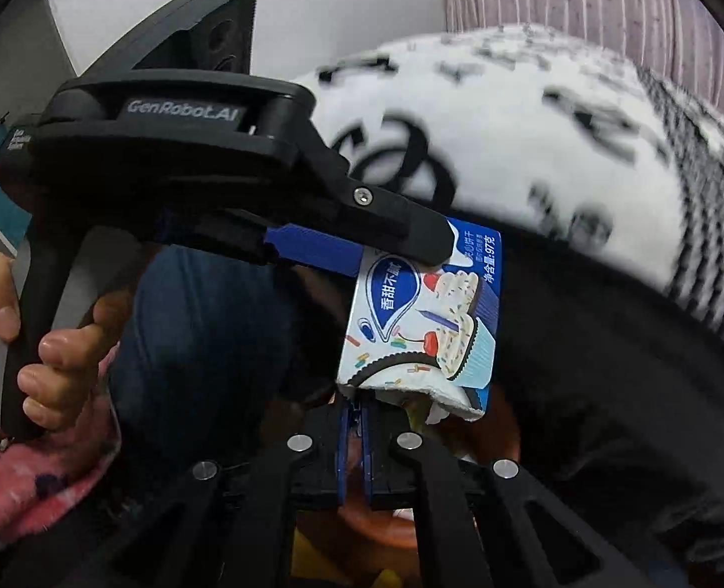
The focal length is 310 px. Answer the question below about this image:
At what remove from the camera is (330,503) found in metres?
0.063

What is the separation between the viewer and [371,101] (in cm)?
24.3

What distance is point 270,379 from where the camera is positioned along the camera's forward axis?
0.334 metres

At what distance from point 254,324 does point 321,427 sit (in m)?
0.239

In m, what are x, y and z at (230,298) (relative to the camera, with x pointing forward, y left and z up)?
(0.286, 0.130, -0.004)

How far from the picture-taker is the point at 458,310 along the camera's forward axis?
106mm

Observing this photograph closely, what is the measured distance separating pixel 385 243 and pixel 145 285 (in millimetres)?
253

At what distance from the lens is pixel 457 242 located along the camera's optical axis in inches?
4.39

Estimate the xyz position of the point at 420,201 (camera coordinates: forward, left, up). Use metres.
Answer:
(0.200, -0.039, 0.063)

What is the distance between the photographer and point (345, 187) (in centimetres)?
8.3

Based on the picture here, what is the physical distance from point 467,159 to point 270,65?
4.698 feet

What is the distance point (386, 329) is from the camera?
0.102 m

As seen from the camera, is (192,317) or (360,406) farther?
(192,317)

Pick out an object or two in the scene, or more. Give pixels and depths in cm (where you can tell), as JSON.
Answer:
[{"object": "orange bin", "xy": [378, 531], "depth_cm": 26.1}, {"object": "pink fleece sleeve", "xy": [78, 470]}]

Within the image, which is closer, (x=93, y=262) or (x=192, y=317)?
(x=93, y=262)

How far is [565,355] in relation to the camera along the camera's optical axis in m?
0.209

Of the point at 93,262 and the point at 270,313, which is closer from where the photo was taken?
the point at 93,262

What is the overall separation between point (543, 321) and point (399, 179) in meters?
0.152
